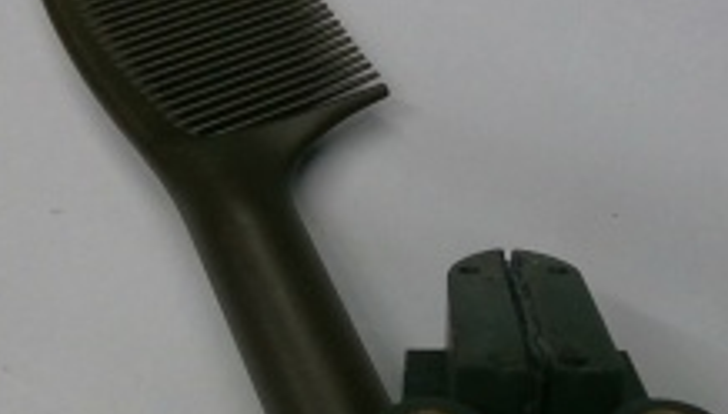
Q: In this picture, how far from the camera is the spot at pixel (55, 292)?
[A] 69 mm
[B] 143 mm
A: [B] 143 mm
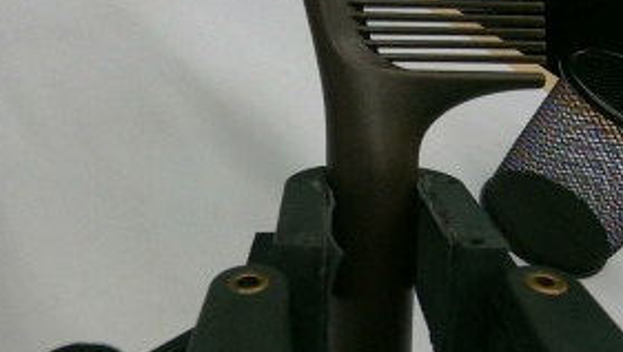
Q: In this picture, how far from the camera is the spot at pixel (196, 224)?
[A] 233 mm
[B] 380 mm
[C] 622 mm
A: [A] 233 mm
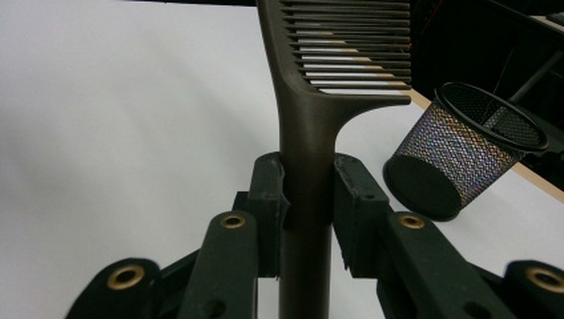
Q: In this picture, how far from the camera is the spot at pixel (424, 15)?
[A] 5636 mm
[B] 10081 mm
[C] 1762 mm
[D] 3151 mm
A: [C] 1762 mm
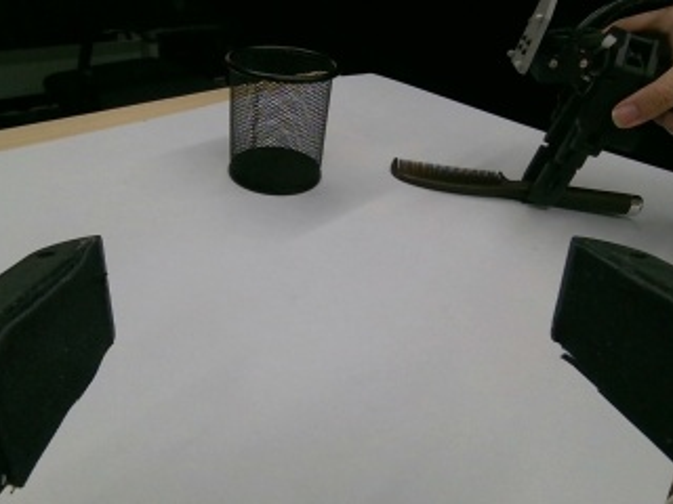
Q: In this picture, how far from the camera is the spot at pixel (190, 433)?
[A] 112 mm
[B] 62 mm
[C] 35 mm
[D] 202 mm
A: [D] 202 mm
